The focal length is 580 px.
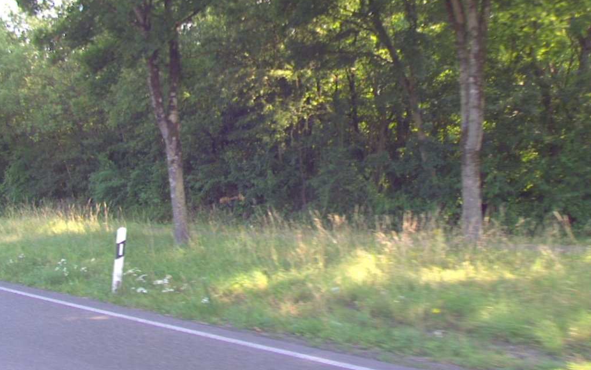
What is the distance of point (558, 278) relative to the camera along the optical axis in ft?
25.2

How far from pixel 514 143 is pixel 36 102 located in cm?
2319

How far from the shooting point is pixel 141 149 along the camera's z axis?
24796 millimetres

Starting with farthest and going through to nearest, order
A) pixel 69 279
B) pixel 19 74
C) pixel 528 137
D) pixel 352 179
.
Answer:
pixel 19 74 > pixel 352 179 > pixel 528 137 > pixel 69 279

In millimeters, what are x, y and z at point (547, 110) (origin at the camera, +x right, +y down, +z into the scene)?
(8148, -2339, 19780)

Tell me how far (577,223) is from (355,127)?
29.3 feet

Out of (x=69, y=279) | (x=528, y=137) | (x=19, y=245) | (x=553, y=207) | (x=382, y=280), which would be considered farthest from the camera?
(x=528, y=137)

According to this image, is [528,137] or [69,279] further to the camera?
[528,137]

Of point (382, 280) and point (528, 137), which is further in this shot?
point (528, 137)

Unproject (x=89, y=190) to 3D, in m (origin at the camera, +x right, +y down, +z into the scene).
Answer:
(-9.86, 0.25, 26.87)

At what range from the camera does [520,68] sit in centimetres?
1998

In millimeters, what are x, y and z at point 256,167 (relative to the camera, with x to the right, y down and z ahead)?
(-1467, -644, 21372)

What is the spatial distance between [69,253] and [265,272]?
18.6 ft

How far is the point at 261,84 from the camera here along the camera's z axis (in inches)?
736

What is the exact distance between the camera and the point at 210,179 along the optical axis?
22417 mm

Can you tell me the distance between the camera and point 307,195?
904 inches

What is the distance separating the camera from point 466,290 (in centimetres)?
751

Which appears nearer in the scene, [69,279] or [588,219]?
[69,279]

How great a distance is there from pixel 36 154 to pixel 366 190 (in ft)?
60.5

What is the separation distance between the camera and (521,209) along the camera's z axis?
731 inches

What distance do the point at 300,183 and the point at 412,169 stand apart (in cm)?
555

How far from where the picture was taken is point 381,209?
18.1 meters

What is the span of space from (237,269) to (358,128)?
1507 cm
